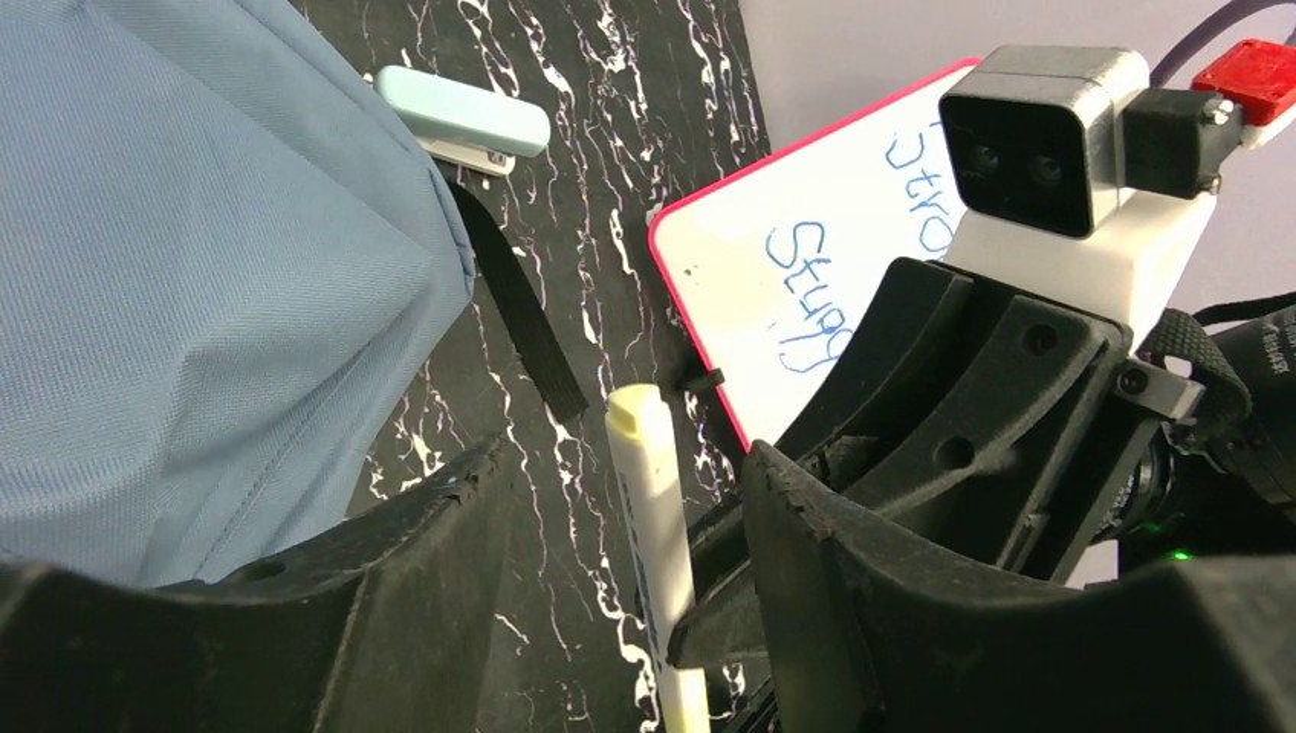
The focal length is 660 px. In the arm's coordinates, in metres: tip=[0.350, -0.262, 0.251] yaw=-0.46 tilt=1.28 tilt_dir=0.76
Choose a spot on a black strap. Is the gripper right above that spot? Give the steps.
Black strap: at (521, 313)
Spot straight below the gripper: (355, 481)
Error right in the picture ≈ 0.152 m
Error up in the picture ≈ 0.126 m
Picture right, in the arm's axes = (cos(yaw), sin(yaw)) = (cos(-0.46), sin(-0.46)) = (0.896, -0.444)
Picture up, in the arm's axes = (-sin(yaw), cos(yaw)) = (0.444, 0.896)
Move = error right · picture right + error up · picture up = 0.152 · (0.896, -0.444) + 0.126 · (0.444, 0.896) = (0.192, 0.045) m
New position = tip + move = (0.350, -0.262) + (0.192, 0.045) = (0.542, -0.217) m
Distance to move = √(0.192² + 0.045²) = 0.197 m
Lined up (within 0.02 m)? 0.197 ≥ 0.02, so no
